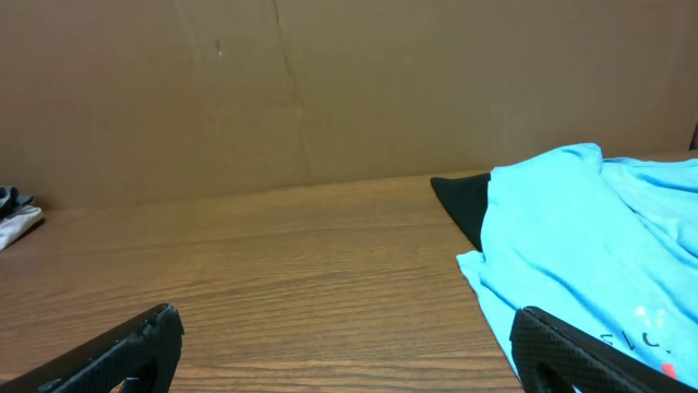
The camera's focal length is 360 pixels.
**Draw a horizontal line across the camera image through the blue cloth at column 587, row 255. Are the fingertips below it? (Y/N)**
Y.

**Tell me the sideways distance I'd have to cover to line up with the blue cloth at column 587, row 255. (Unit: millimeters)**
Right: 246 millimeters.

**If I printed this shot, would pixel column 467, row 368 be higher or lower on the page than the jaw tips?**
Lower.

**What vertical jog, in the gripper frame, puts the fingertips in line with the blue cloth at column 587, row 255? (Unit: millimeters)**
Down: 135 millimeters.

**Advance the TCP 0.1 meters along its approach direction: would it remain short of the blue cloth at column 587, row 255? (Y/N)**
Y.

